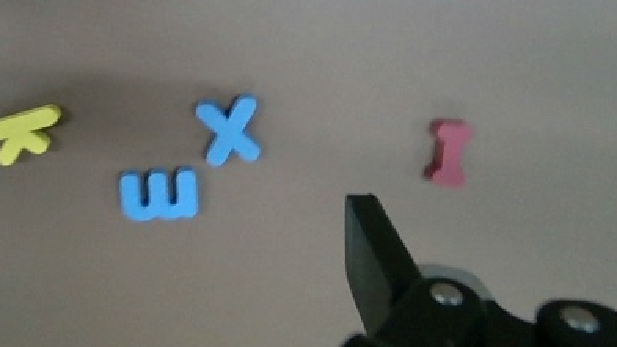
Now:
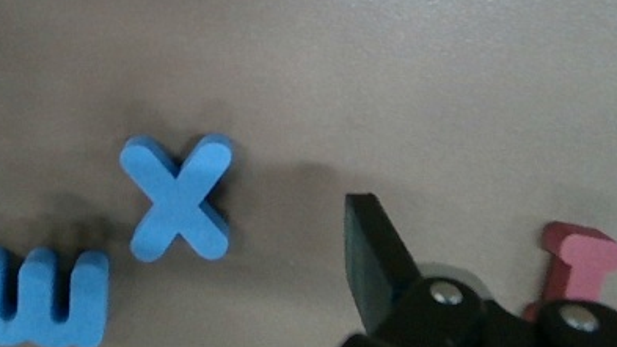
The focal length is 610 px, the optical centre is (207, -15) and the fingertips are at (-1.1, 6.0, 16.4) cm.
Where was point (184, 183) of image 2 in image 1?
[232, 122]
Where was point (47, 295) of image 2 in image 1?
[165, 190]
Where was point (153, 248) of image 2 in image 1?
[219, 159]
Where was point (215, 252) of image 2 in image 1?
[253, 156]
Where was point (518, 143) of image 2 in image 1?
[412, 78]
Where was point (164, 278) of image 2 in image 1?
[227, 173]
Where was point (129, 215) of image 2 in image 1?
[204, 143]
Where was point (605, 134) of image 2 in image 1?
[458, 66]
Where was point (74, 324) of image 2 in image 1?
[181, 204]
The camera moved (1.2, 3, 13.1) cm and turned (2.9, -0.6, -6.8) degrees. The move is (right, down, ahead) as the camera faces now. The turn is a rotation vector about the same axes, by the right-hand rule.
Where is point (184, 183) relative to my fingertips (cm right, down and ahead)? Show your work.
In image 1: (232, 122)
Lens distortion: small
Without the rotation = (232, 122) rotated by (-2.9, 0.6, 6.8) degrees = (220, 157)
Shift in x = 220 - 184 = 36 px
Pixels from centre = 220 - 207 = 13 px
Depth = (focal length * move right - pixels from centre * move ahead) / shift = (610 * 1.2 - 13 * 13.1) / 36 = (732 - 170.3) / 36 = 561.7 / 36 = 15.6 cm
Right of the camera = (x - centre x) * depth / focal length = (184 - 207) * 15.6 / 610 = -0.6 cm
Down from the camera = (y - centre y) * depth / focal length = (183 - (-15)) * 15.6 / 610 = 5.1 cm
From the fingertips = (right, down, depth) - fingertips = (-0.6, 5.1, 15.6) - (-1.1, 6.0, 16.4) = (0.5, -0.9, -0.8) cm
If I closed now, would that point be between the fingertips? yes
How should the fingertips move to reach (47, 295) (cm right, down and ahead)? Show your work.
In image 1: (165, 190)
Lens distortion: small
Without the rotation = (165, 190) rotated by (-2.9, 0.6, 6.8) degrees = (144, 219)
Shift in x = 144 - 47 = 97 px
Pixels from centre = 144 - 207 = -63 px
Depth = (focal length * move right - pixels from centre * move ahead) / shift = (610 * 1.2 - (-63) * 13.1) / 97 = (732 - (-825.3)) / 97 = 1557.3 / 97 = 16.1 cm
Right of the camera = (x - centre x) * depth / focal length = (47 - 207) * 16.1 / 610 = -4.2 cm
Down from the camera = (y - centre y) * depth / focal length = (295 - (-15)) * 16.1 / 610 = 8.2 cm
From the fingertips = (right, down, depth) - fingertips = (-4.2, 8.2, 16.1) - (-1.1, 6.0, 16.4) = (-3.1, 2.2, -0.3) cm
If I closed now, would that point be between the fingertips? no
